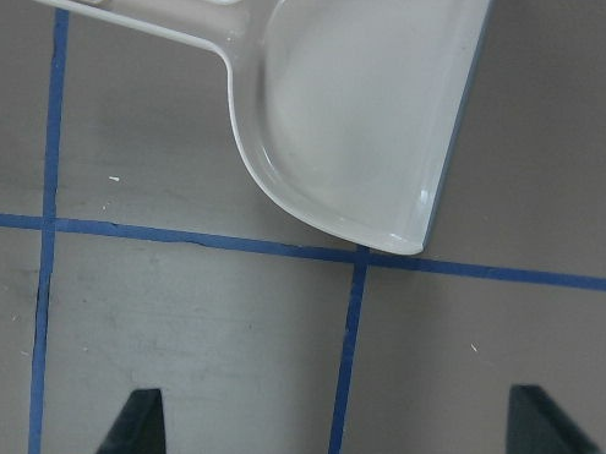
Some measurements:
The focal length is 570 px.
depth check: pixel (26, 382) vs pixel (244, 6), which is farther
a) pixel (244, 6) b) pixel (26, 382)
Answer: b
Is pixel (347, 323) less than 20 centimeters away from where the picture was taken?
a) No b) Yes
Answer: a
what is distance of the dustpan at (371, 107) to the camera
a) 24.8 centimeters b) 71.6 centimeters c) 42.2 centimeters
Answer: c
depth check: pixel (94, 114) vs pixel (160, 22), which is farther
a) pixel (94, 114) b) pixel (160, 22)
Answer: a
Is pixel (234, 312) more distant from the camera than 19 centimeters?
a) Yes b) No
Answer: a
